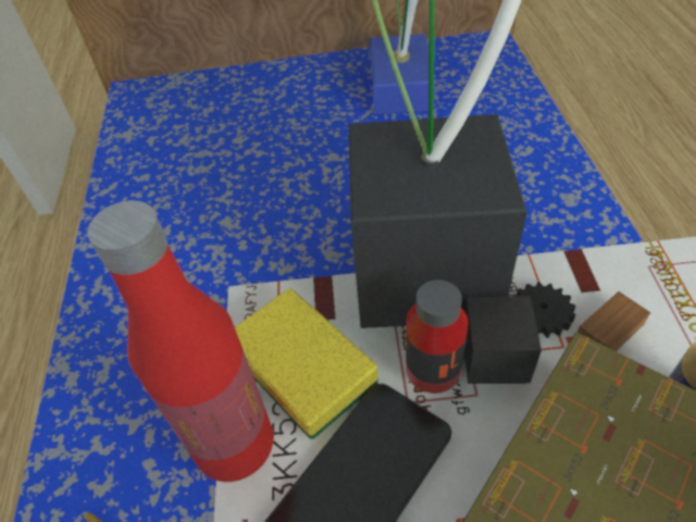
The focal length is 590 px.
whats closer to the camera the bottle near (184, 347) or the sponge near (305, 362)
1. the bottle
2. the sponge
1
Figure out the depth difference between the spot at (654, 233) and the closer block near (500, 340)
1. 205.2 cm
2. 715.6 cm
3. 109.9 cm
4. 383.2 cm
3
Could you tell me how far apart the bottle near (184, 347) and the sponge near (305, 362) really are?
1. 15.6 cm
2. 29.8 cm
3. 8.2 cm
1
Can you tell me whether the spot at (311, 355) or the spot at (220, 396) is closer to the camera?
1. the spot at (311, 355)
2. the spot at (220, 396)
2
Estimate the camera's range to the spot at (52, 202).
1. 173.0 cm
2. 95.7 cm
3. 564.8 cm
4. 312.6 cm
1
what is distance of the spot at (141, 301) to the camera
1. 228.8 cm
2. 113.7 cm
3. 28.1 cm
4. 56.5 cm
3
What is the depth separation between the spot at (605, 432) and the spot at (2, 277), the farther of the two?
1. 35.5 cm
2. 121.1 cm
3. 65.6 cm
2
